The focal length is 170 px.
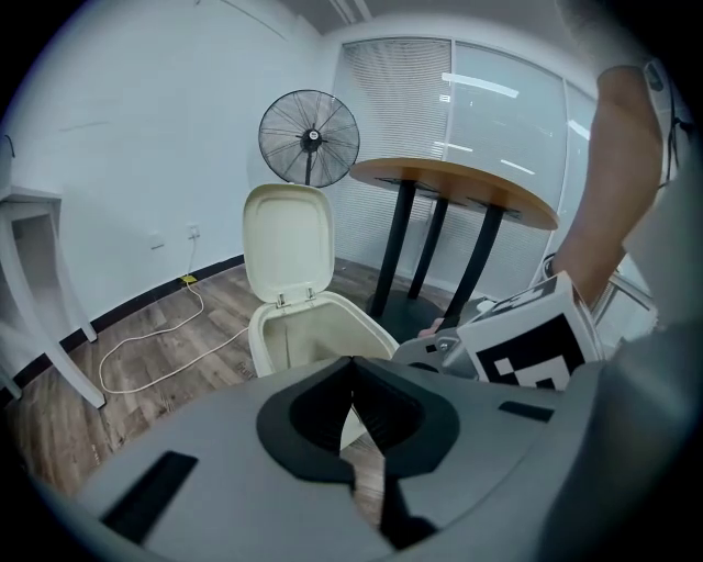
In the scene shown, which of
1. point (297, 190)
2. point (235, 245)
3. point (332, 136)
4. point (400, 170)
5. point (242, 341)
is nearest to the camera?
point (297, 190)

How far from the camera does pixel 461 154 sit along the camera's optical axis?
1.006 metres

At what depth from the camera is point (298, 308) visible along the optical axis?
0.347m

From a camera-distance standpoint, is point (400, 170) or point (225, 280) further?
point (225, 280)

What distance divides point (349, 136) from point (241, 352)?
5.277ft

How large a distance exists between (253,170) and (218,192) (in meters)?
0.357

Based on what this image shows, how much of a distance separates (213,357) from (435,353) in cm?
83.0

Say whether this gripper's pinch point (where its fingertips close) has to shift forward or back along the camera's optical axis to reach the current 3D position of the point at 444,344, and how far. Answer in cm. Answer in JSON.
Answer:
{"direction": "forward", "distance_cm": 2.2}

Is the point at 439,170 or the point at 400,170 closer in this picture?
the point at 439,170

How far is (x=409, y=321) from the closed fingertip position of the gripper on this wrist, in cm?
95.3

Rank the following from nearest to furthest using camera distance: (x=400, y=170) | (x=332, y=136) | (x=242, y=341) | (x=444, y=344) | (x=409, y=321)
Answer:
1. (x=444, y=344)
2. (x=400, y=170)
3. (x=242, y=341)
4. (x=409, y=321)
5. (x=332, y=136)

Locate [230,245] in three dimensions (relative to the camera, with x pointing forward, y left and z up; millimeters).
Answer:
(1168, 993, 286)

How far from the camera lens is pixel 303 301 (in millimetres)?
358

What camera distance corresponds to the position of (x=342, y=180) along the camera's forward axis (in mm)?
1465

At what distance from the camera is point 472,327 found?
0.291ft

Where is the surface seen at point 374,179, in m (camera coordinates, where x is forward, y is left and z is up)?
(0.710, -0.104, 0.476)

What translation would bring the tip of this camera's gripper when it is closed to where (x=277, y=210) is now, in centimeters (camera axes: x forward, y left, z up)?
(18.5, 15.3, 19.1)

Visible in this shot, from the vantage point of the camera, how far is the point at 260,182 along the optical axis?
121.6 centimetres

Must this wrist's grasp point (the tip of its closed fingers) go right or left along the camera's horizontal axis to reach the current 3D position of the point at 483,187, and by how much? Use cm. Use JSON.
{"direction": "right", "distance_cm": 35.0}

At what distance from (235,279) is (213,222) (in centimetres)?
45.9

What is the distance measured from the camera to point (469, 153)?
0.978 m

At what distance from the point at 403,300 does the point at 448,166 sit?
972 mm

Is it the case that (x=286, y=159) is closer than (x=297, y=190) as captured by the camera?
No

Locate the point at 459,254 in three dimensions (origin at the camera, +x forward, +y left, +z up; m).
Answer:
(1.306, -0.947, 0.230)

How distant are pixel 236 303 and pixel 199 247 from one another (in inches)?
21.48

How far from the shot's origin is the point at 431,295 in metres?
1.321

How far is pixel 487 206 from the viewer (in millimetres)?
591
